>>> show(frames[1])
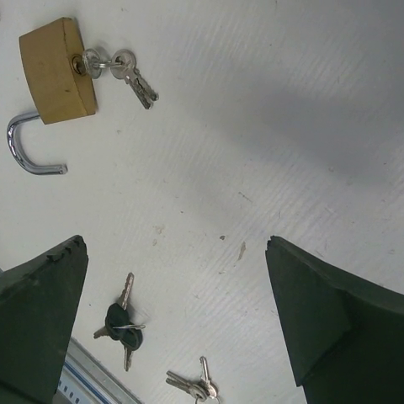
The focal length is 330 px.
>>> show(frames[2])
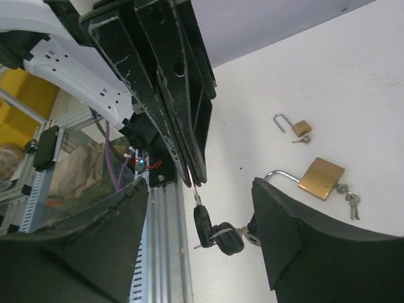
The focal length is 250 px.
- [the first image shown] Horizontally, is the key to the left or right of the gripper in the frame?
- Left.
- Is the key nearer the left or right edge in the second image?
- Right.
